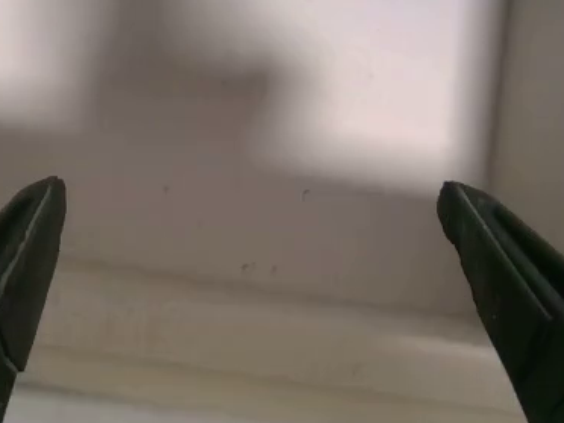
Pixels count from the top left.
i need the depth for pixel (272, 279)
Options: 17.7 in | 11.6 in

11.6 in

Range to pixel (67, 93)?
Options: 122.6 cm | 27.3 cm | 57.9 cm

27.3 cm

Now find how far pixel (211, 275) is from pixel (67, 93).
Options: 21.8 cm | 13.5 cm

13.5 cm

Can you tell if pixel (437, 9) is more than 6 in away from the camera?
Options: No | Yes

Yes

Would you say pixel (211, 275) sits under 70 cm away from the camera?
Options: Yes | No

Yes

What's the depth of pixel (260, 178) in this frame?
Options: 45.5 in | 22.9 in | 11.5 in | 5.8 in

11.5 in

